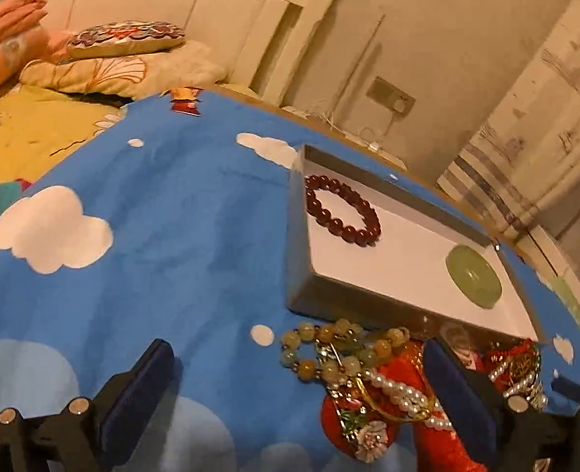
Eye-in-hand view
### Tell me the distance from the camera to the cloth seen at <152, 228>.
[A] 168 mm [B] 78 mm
[A]

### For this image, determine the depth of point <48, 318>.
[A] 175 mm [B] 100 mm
[B]

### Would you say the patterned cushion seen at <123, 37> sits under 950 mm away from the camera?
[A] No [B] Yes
[B]

